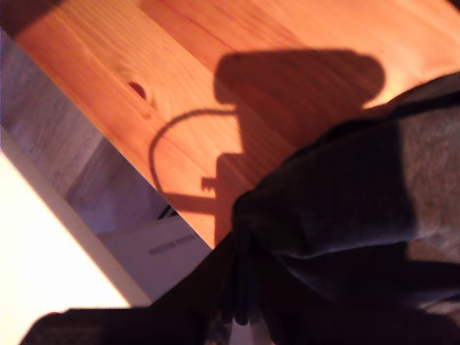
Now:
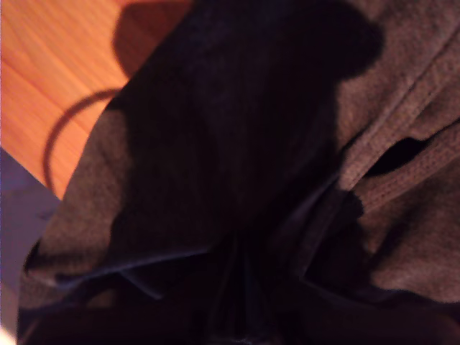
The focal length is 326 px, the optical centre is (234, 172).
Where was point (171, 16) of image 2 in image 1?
[306, 130]
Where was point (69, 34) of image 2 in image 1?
[233, 139]
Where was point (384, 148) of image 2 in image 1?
out of view
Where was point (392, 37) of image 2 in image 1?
out of view
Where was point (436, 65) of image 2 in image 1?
out of view
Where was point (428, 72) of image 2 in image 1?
out of view
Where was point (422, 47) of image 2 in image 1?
out of view
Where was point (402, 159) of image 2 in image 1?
out of view
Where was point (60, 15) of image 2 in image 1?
[227, 126]
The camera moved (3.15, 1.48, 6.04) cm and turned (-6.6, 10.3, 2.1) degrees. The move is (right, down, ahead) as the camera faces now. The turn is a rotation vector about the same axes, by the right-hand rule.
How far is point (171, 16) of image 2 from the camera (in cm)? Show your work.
In image 1: (306, 130)
Lens distortion: small
Without the rotation = (306, 130) rotated by (6.6, -10.3, -2.1) degrees = (245, 91)
Parallax in y = 91 − 16 = 75 px
Pixels from centre = 91 − 172 = -81 px
Depth = (focal length × move down − pixels from centre × move ahead) / parallax = (326 × 1.48 − (-81) × 6.04) / 75 = (482.48 − (-489.24)) / 75 = 971.72 / 75 = 13.0 cm
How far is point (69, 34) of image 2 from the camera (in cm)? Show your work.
In image 1: (233, 139)
Lens distortion: small
Without the rotation = (233, 139) rotated by (6.6, -10.3, -2.1) degrees = (171, 101)
Parallax in x = 171 − 69 = 102 px
Pixels from centre = 171 − 234 = -63 px
Depth = (focal length × move right − pixels from centre × move ahead) / parallax = (326 × 3.15 − (-63) × 6.04) / 102 = (1026.9 − (-380.52)) / 102 = 1407.42 / 102 = 13.8 cm
